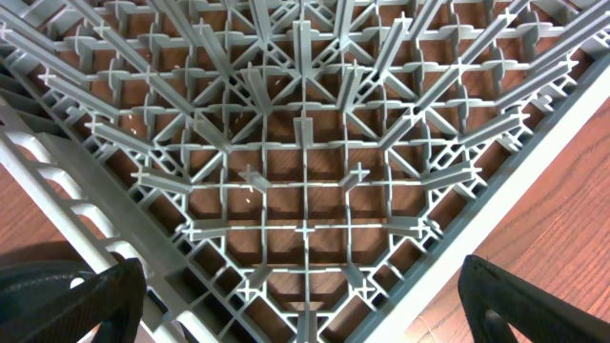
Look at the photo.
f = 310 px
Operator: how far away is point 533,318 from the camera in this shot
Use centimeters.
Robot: 6.8 centimeters from the camera.
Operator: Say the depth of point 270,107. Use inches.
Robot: It's roughly 11.4 inches from the lens.
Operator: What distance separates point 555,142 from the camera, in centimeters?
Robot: Looks like 27.1 centimeters.
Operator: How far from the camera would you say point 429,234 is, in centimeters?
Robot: It's 27.5 centimeters away.
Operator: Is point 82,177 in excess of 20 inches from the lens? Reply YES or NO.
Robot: NO
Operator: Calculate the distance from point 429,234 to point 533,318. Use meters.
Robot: The distance is about 0.218 meters.
